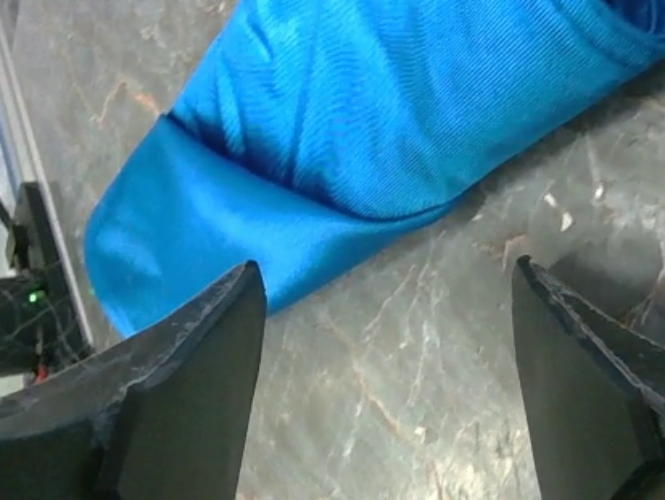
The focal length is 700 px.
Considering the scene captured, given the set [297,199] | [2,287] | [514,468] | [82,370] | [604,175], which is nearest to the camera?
[82,370]

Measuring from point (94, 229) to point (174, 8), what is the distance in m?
0.100

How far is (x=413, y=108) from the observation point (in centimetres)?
15.1

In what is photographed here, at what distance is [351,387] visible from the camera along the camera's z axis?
21.3 cm

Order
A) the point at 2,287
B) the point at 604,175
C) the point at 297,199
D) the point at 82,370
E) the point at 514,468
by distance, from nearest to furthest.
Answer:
the point at 82,370 → the point at 604,175 → the point at 514,468 → the point at 297,199 → the point at 2,287

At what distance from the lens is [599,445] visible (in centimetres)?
8.6

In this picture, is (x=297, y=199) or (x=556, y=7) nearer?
(x=556, y=7)

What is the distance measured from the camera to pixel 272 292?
208 millimetres

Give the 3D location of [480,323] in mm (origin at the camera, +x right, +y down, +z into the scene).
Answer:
(36, 17, 167)

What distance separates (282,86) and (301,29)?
0.019m

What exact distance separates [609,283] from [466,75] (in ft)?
0.167

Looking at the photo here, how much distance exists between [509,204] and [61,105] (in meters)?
0.370

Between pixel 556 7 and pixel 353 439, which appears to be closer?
pixel 556 7

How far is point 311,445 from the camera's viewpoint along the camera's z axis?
0.233 m

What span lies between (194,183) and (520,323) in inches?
5.16

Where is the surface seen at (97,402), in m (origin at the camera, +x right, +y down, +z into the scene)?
(-0.026, 0.017, 0.081)

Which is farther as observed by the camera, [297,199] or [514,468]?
[297,199]

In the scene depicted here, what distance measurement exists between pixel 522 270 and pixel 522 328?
0.012 meters

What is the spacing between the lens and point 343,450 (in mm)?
218

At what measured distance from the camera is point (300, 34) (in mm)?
184

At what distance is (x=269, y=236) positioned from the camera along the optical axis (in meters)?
0.201

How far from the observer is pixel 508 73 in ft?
0.418

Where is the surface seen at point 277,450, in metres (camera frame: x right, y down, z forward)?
(-0.018, 0.070, 0.252)
